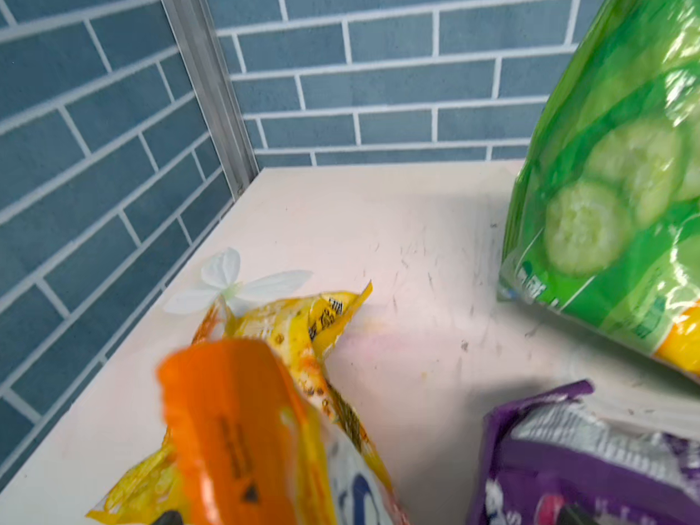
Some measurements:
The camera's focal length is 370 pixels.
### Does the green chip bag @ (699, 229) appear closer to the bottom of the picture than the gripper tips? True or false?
False.

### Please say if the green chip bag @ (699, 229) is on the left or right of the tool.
right

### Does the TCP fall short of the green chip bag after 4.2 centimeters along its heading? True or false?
True.

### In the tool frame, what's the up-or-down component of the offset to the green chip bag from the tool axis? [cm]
4.4 up

